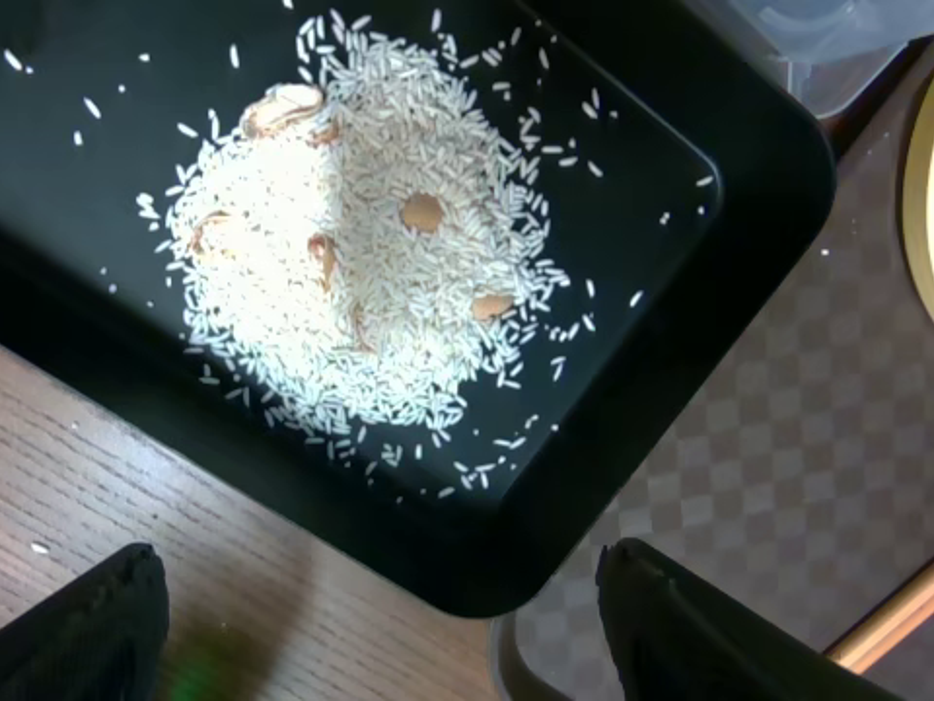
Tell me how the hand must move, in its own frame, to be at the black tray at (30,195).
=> 11.4 cm to the left, 2.7 cm up and 13.7 cm forward.
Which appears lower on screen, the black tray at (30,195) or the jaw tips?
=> The jaw tips.
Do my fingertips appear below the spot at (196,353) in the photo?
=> Yes.
